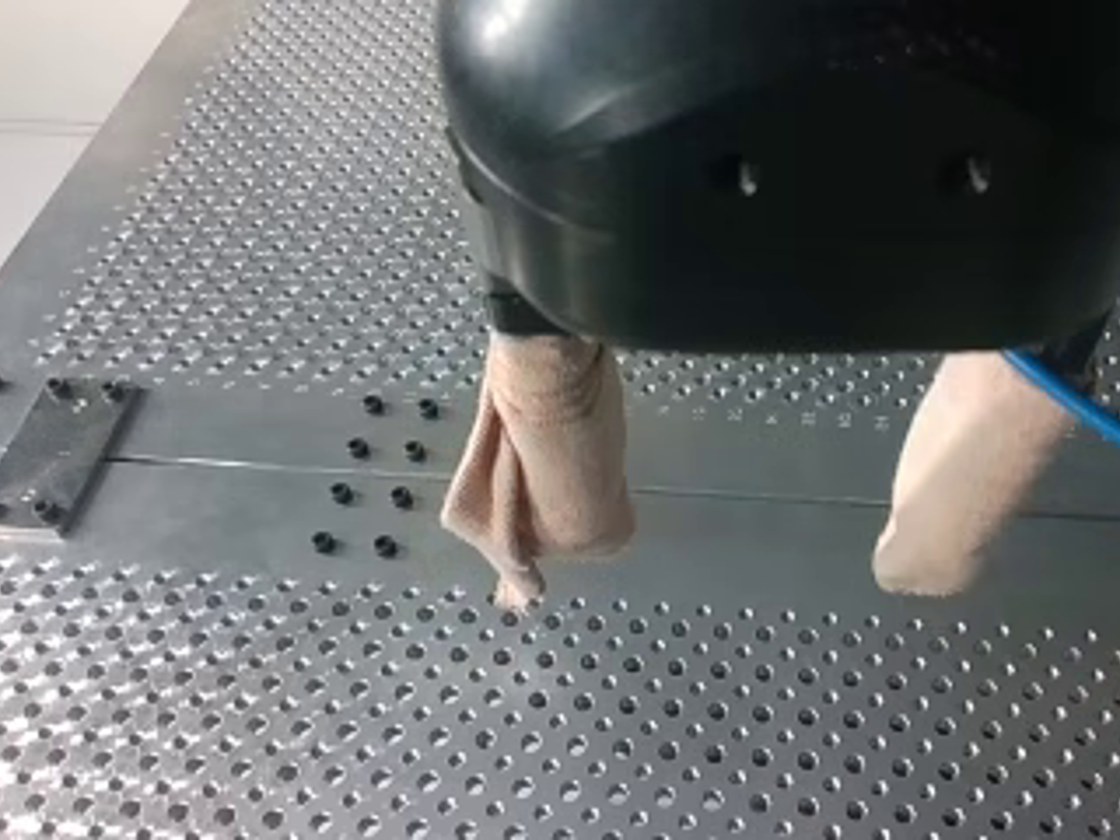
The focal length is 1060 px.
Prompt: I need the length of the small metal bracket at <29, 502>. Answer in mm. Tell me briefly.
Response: Best guess, 97 mm.

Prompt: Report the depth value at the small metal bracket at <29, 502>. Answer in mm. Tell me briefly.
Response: About 532 mm from the camera.

